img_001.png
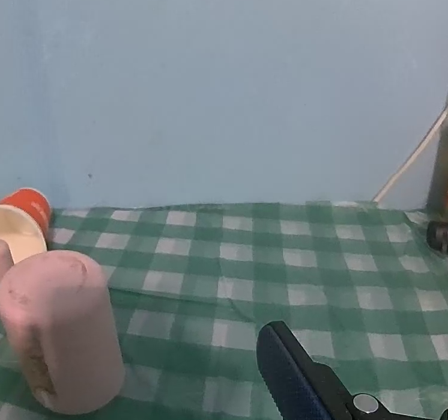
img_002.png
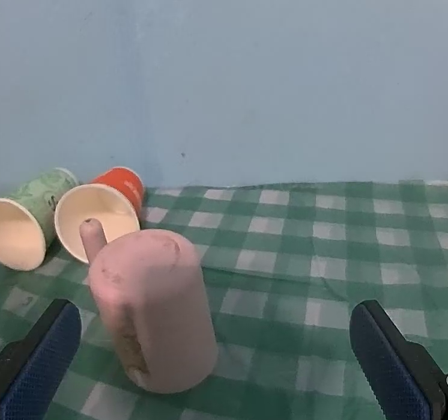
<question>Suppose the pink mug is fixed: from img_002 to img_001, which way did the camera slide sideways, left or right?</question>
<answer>right</answer>
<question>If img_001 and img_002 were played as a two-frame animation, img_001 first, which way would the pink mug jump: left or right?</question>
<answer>right</answer>
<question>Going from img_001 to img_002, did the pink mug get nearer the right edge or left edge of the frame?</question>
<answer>right edge</answer>
